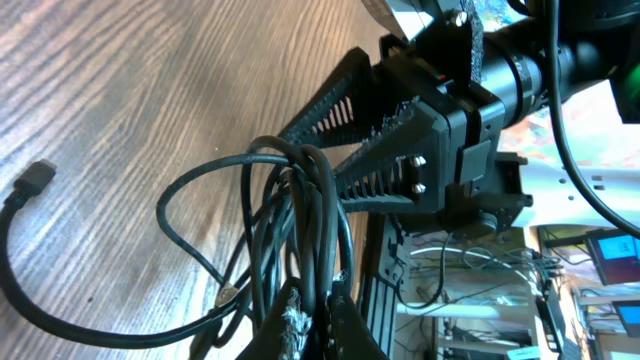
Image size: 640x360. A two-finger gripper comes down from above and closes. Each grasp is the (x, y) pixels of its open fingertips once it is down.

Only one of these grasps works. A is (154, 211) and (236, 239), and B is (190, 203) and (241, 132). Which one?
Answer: B

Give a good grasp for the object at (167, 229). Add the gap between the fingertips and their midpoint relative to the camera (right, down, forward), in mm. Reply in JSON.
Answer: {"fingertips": [[205, 130], [243, 198]], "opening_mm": 39, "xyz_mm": [-48, -8, 164]}

